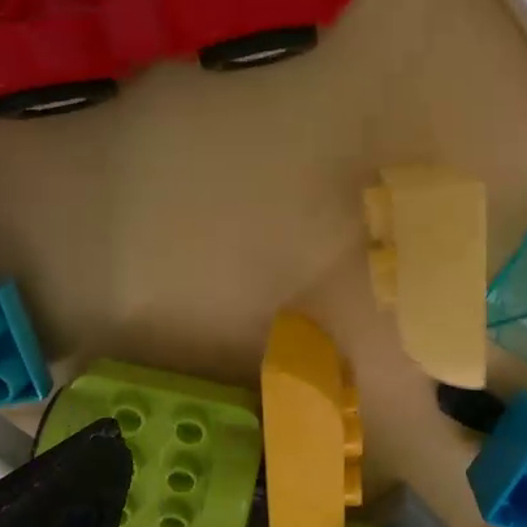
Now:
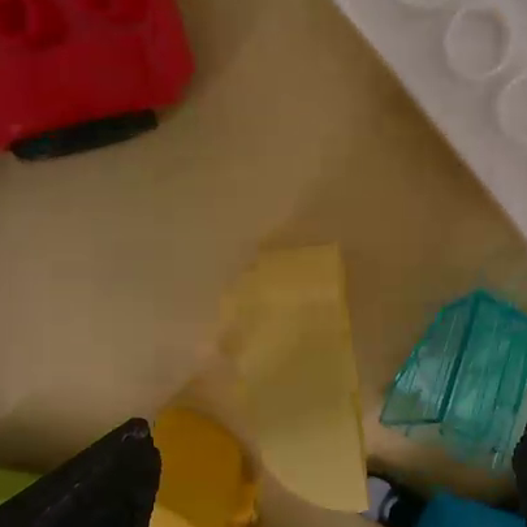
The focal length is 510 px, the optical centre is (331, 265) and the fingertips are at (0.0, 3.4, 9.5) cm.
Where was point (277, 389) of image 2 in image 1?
[421, 272]
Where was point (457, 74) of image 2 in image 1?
out of view
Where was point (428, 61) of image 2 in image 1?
out of view
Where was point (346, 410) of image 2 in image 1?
[478, 291]
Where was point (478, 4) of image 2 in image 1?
out of view
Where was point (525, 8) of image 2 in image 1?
out of view
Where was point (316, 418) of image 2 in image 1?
[452, 298]
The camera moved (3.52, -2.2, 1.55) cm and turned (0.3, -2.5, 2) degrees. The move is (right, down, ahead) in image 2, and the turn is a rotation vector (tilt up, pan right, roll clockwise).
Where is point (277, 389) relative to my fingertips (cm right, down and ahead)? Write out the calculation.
In image 1: (421, 272)
Lens distortion: small
Corrected for the turn = (421, 272) rotated by (-0.3, 2.5, -2) degrees = (444, 271)
Disparity in x = 444 - 277 = 167 px
Pixels from centre = 444 - 331 = 113 px
Depth = (focal length · move right - pixels from centre · move ahead) / disparity = (510 · 3.52 - 113 · 1.55) / 167 = (1795.2 - 175.15) / 167 = 1620.05 / 167 = 9.7 cm
Right of the camera = (x - centre x) · depth / focal length = (277 - 331) · 9.7 / 510 = -1.0 cm
Down from the camera = (y - centre y) · depth / focal length = (389 - 265) · 9.7 / 510 = 2.4 cm
From the fingertips = (right, down, depth) - fingertips = (-1.0, 2.4, 9.7) - (0.0, 3.4, 9.5) = (-1.0, -1.0, 0.2) cm
Between the fingers? maybe
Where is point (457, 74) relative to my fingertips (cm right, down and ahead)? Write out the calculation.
In image 1: out of view, so can't triangulate
Depth ≈ 9.7 cm
Right of the camera = (x - centre x) · depth / focal length = (457 - 331) · 9.7 / 510 = 2.4 cm
Down from the camera = (y - centre y) · depth / focal length = (74 - 265) · 9.7 / 510 = -3.6 cm
From the fingertips = (right, down, depth) - fingertips = (2.4, -3.6, 9.7) - (0.0, 3.4, 9.5) = (2.4, -7.0, 0.2) cm
Between the fingers? no
